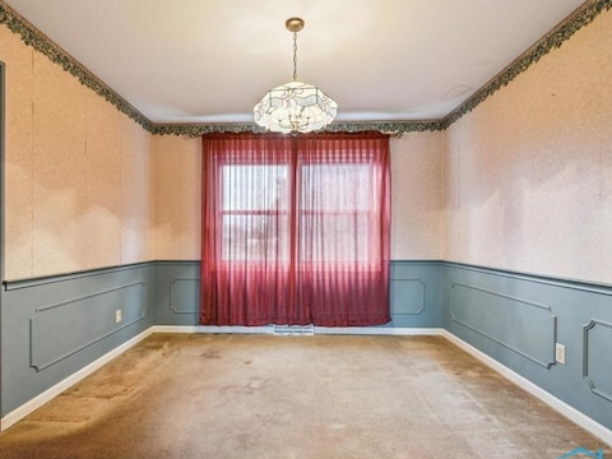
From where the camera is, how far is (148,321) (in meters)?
4.46

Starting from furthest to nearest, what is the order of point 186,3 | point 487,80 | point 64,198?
1. point 487,80
2. point 64,198
3. point 186,3

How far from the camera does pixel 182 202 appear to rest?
4.68 metres

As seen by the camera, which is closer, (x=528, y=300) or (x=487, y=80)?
(x=528, y=300)

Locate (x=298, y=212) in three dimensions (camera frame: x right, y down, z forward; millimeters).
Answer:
(-101, -208, 4556)

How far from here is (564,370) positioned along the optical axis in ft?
8.54

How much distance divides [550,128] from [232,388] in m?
3.09

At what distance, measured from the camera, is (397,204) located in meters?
4.71

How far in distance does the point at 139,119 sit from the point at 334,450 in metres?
4.03

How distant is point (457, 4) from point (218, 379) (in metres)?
3.26

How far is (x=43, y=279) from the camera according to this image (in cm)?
253

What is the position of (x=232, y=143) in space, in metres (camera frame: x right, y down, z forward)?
(-0.94, -1.09, 4.59)

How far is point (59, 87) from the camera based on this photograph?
9.03ft

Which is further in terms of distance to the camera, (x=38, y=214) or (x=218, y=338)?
(x=218, y=338)

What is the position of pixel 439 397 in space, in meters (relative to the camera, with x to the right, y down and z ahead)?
(1.01, 1.28, 2.82)

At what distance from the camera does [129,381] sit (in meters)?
2.96

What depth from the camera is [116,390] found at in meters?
2.78

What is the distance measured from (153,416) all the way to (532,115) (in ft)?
11.6

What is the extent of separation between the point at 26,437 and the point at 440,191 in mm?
4648

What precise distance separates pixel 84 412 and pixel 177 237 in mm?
2550

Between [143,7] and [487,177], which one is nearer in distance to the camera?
[143,7]

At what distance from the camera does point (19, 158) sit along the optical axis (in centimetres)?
233

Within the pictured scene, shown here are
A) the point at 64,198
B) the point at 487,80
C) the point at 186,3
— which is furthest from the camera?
the point at 487,80
